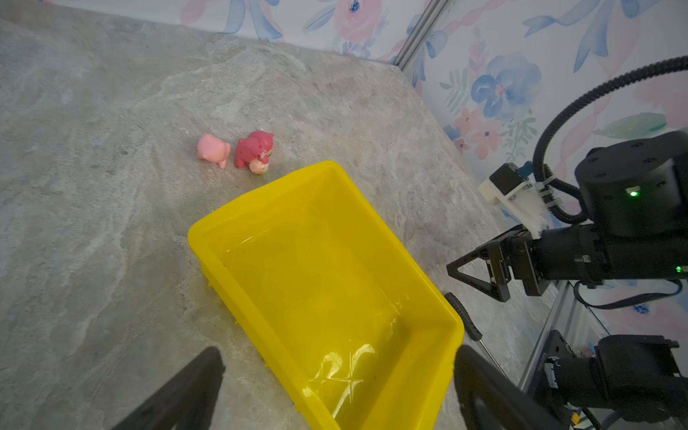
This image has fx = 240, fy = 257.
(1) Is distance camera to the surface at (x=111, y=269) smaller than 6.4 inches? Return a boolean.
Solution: false
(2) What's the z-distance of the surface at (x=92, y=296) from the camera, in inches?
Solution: roughly 7.8 inches
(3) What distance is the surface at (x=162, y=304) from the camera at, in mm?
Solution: roughly 217 millimetres
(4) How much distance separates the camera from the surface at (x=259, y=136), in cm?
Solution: roughly 31.2 centimetres
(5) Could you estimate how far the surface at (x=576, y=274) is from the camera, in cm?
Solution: roughly 26.5 centimetres
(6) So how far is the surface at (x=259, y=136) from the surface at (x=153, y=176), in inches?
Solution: roughly 4.9 inches
